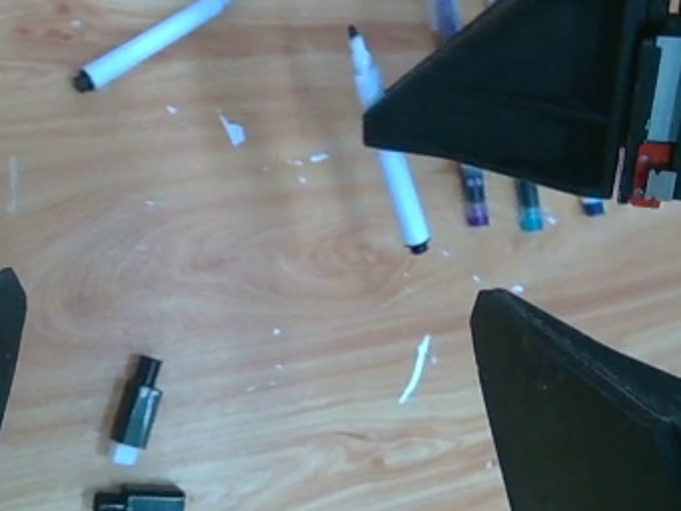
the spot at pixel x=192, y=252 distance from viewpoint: 31.5 centimeters
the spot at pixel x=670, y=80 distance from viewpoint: 20.4 centimeters
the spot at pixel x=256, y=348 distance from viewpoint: 32.8 centimeters
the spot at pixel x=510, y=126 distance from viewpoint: 24.4 centimeters
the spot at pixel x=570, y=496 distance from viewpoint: 10.9 centimeters
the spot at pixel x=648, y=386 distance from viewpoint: 9.9 centimeters
